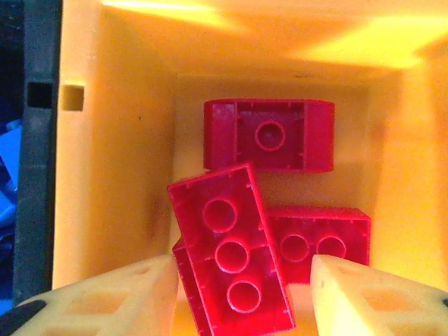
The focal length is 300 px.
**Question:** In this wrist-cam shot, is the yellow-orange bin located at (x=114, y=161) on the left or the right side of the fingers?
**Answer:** The lateral correction needed for the yellow-orange bin located at (x=114, y=161) is to the left.

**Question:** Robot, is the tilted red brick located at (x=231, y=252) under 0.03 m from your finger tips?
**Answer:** yes

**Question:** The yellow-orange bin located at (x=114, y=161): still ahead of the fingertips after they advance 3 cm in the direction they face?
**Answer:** no

